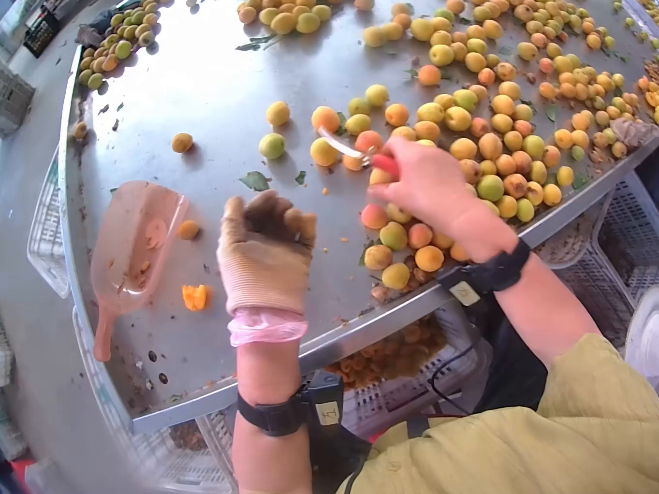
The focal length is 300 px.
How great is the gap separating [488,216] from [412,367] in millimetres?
511

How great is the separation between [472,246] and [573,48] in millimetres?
732

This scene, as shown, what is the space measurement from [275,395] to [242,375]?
0.036 metres

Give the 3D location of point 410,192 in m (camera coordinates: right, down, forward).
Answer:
(0.083, -0.057, 0.298)

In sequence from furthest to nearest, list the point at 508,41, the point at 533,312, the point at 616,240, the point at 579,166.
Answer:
the point at 616,240
the point at 508,41
the point at 579,166
the point at 533,312

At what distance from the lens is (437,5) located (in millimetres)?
479

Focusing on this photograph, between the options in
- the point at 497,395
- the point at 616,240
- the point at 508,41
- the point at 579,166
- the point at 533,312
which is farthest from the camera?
the point at 616,240

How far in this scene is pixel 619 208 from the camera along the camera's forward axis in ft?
2.175

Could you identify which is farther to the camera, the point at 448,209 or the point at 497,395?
the point at 497,395

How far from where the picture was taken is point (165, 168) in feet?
1.439

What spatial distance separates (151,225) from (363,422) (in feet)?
1.769

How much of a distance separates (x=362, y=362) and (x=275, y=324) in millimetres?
516

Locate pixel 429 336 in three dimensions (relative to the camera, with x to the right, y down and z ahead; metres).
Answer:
(0.231, 0.214, 0.656)

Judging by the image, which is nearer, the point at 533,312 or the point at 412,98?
the point at 533,312

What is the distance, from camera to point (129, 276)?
0.412 m

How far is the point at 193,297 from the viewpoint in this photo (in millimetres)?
392

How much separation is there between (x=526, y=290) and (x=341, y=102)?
0.380 meters

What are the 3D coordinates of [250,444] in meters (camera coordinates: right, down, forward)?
(-0.087, 0.195, 0.242)

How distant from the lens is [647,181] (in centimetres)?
50.1

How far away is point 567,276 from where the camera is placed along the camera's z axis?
2.385 feet

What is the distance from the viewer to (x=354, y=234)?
407 millimetres

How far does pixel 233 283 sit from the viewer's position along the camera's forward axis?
248mm
